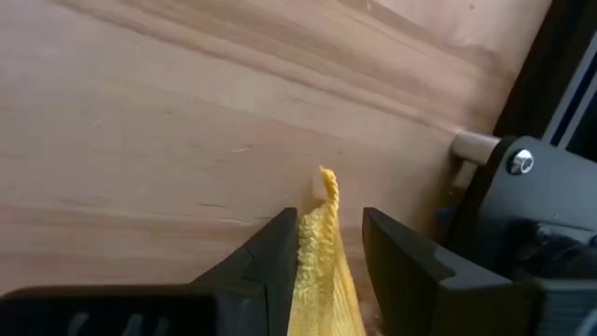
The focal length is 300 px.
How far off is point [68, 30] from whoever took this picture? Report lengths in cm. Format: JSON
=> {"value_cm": 7.1}
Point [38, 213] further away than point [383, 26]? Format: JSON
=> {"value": false}
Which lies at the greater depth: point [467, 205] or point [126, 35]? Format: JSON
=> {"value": "point [467, 205]"}
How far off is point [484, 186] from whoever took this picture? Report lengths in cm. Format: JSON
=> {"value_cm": 11.4}
